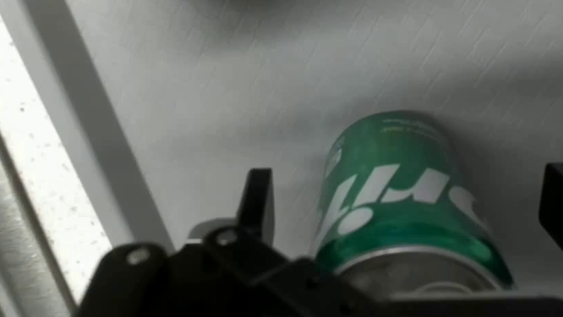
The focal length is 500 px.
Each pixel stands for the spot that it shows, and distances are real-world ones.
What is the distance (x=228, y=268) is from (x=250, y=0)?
12.5 centimetres

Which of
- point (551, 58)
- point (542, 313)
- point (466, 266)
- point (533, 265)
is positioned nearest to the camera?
point (542, 313)

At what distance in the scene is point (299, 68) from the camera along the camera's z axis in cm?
20.6

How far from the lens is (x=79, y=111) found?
224mm

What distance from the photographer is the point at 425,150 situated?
16.9 cm

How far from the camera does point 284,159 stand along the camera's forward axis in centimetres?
22.2

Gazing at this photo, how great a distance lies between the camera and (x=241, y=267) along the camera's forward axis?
106 millimetres

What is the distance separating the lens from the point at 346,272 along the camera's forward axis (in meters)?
0.12

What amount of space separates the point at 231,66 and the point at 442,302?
0.464 feet

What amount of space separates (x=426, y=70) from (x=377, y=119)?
0.091ft

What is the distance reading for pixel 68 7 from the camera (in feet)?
0.69

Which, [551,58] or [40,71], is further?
[40,71]

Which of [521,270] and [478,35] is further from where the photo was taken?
[521,270]

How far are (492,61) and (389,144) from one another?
6.1 centimetres

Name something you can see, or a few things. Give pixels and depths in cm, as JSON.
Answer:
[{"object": "grey tray", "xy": [282, 59], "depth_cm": 20.5}, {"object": "upright green can", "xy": [395, 207], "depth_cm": 13.3}]

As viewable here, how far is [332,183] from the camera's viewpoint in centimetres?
17.0

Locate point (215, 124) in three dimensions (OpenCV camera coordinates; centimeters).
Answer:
(-2.9, -1.5, 22.1)

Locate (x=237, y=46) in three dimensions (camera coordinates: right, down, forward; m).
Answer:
(-0.018, -0.046, 0.206)
